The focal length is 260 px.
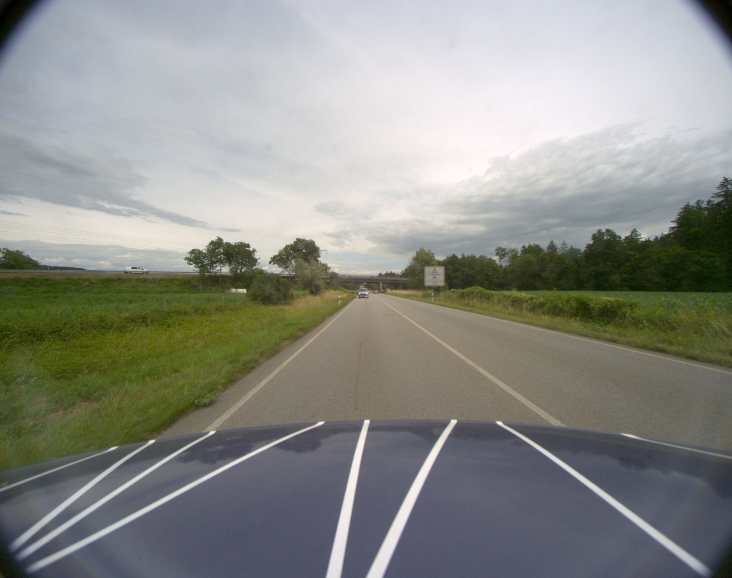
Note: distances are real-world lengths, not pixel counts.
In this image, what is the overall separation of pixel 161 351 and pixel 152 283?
73.8 meters

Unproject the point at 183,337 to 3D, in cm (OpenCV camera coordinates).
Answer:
(-739, 182, 1032)

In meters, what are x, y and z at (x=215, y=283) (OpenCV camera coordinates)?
(-41.84, -2.21, 71.03)

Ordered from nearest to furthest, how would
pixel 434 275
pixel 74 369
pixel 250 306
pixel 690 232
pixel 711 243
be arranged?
1. pixel 74 369
2. pixel 250 306
3. pixel 434 275
4. pixel 711 243
5. pixel 690 232

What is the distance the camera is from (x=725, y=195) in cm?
6699

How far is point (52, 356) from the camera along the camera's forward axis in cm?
734

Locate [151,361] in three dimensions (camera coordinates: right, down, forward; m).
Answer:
(-5.93, 1.92, 7.06)

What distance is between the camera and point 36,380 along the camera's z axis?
545cm

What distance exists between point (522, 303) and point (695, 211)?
356ft

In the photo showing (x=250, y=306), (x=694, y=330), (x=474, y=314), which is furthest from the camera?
(x=250, y=306)

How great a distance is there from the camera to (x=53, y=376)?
226 inches

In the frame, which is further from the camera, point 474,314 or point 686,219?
point 686,219

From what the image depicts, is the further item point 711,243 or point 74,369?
point 711,243

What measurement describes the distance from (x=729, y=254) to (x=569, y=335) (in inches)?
3917

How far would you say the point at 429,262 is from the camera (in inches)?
1968

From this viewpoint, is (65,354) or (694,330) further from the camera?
(694,330)

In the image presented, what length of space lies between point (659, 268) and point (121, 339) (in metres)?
111

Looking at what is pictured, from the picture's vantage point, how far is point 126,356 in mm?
7558

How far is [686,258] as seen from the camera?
70897 mm

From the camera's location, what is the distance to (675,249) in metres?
73.0

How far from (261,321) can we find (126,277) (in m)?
71.6

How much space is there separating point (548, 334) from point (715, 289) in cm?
9896

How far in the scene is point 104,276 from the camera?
6092 centimetres
